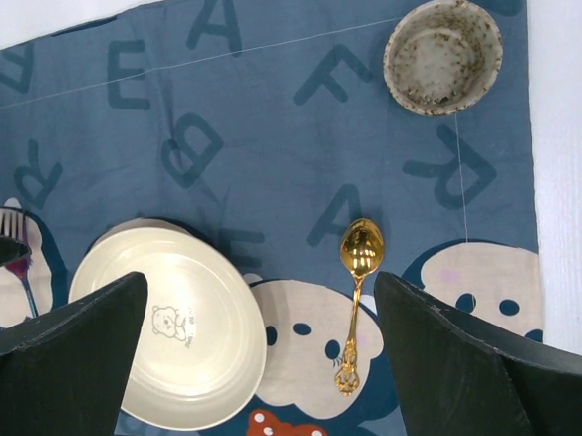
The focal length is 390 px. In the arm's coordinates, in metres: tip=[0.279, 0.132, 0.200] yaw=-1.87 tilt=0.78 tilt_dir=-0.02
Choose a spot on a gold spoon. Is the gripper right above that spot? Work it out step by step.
Gold spoon: pixel (363, 242)
Going straight down, the gripper lands at: (318, 221)
Offset right in the picture ≈ 0.036 m
Offset up in the picture ≈ -0.013 m
Picture right, in the arm's axes = (cos(yaw), sin(yaw)) = (cos(-1.87), sin(-1.87)) = (-0.295, -0.956)
Picture up, in the arm's axes = (-sin(yaw), cos(yaw)) = (0.956, -0.295)
Move = offset right × picture right + offset up × picture up = 0.036 × (-0.295, -0.956) + (-0.013) × (0.956, -0.295) = (-0.023, -0.031) m
New position = tip + move = (0.279, 0.132) + (-0.023, -0.031) = (0.256, 0.101) m
Distance to move = √((-0.023)² + (-0.031)²) = 0.039 m
Lined up (within 0.02 m)? 0.039 ≥ 0.02, so no
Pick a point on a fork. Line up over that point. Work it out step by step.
Fork: pixel (13, 221)
Going straight down, the gripper lands at: (318, 221)
Offset right in the picture ≈ -0.318 m
Offset up in the picture ≈ -0.012 m
Picture right, in the arm's axes = (cos(yaw), sin(yaw)) = (cos(-1.87), sin(-1.87)) = (-0.295, -0.956)
Picture up, in the arm's axes = (-sin(yaw), cos(yaw)) = (0.956, -0.295)
Move = offset right × picture right + offset up × picture up = -0.318 × (-0.295, -0.956) + (-0.012) × (0.956, -0.295) = (0.082, 0.308) m
New position = tip + move = (0.279, 0.132) + (0.082, 0.308) = (0.361, 0.440) m
Distance to move = √(0.082² + 0.308²) = 0.319 m
Lined up before the move (within 0.02 m)? 0.319 ≥ 0.02, so no
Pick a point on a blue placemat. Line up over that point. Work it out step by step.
Blue placemat: pixel (230, 112)
Going straight down, the gripper lands at: (318, 221)
Offset right in the picture ≈ -0.076 m
Offset up in the picture ≈ 0.090 m
Picture right, in the arm's axes = (cos(yaw), sin(yaw)) = (cos(-1.87), sin(-1.87)) = (-0.295, -0.956)
Picture up, in the arm's axes = (-sin(yaw), cos(yaw)) = (0.956, -0.295)
Move = offset right × picture right + offset up × picture up = -0.076 × (-0.295, -0.956) + 0.090 × (0.956, -0.295) = (0.108, 0.046) m
New position = tip + move = (0.279, 0.132) + (0.108, 0.046) = (0.387, 0.178) m
Distance to move = √(0.108² + 0.046²) = 0.117 m
Lined up before the move (within 0.02 m)? 0.117 ≥ 0.02, so no
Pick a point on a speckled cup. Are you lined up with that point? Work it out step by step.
Speckled cup: pixel (444, 48)
Going straight down, the gripper lands at: (318, 221)
Offset right in the picture ≈ 0.089 m
Offset up in the picture ≈ 0.130 m
Picture right, in the arm's axes = (cos(yaw), sin(yaw)) = (cos(-1.87), sin(-1.87)) = (-0.295, -0.956)
Picture up, in the arm's axes = (-sin(yaw), cos(yaw)) = (0.956, -0.295)
Move = offset right × picture right + offset up × picture up = 0.089 × (-0.295, -0.956) + 0.130 × (0.956, -0.295) = (0.098, -0.123) m
New position = tip + move = (0.279, 0.132) + (0.098, -0.123) = (0.377, 0.009) m
Distance to move = √(0.098² + (-0.123)²) = 0.157 m
Lined up (within 0.02 m)? 0.157 ≥ 0.02, so no
